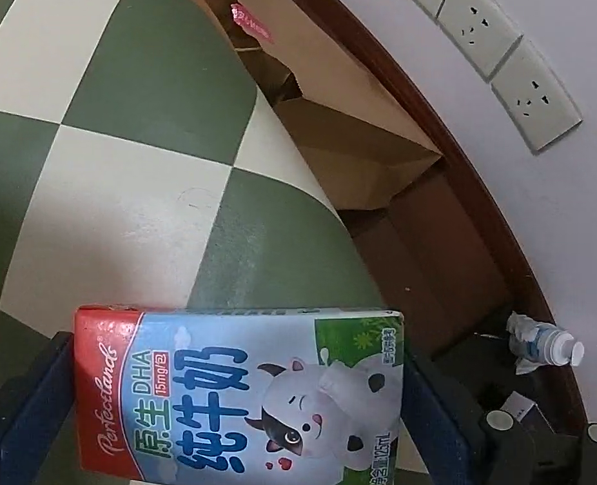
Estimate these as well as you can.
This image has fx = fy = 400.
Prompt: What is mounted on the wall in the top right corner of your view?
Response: White electrical outlets

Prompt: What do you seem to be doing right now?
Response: Holding or moving a carton

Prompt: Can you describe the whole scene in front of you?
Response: A colourful milk carton with a cartoon cow is held between dark gripper fingers above a green and cream checkered surface. Beyond the surface's curved edge are a brown paper bag and a small white bottle lying on its side. A pale wall with electrical outlets is at the upper right.

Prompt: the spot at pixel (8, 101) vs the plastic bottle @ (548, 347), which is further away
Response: the plastic bottle @ (548, 347)

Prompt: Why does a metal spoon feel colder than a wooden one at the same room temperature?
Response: Metal conducts heat away from your hand faster than wood does.

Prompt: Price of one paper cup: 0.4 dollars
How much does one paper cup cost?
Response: One paper cup costs 0.4 dollars.

